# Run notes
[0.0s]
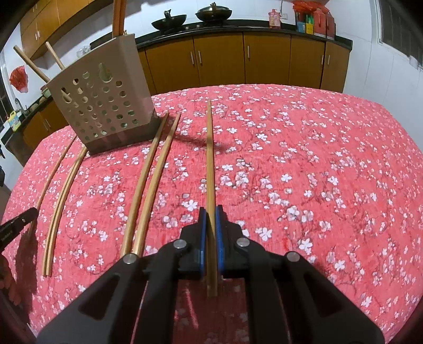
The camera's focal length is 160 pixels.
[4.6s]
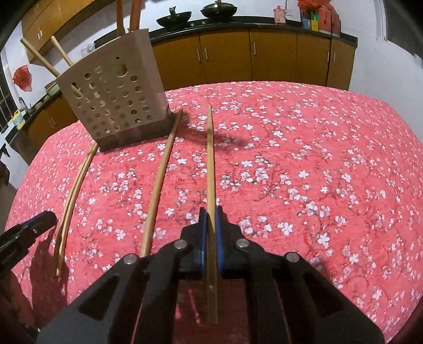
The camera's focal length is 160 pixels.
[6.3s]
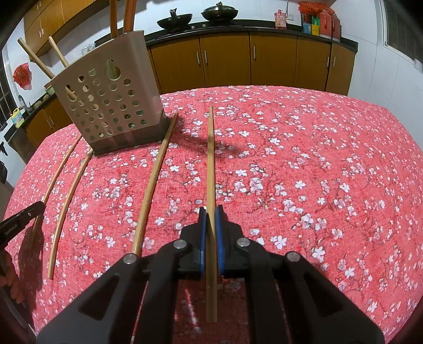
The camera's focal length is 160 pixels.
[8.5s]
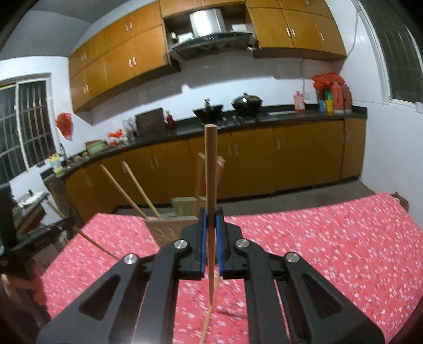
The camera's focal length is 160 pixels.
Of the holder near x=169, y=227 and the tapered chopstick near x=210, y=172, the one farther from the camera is the holder.
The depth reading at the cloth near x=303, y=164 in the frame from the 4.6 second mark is 14.9 cm.
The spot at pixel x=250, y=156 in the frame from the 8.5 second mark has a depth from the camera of 139.6 cm.
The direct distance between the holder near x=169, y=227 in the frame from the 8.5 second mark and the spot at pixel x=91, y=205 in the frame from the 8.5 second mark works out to 165.7 cm.
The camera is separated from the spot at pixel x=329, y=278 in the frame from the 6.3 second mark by 7.8 cm.
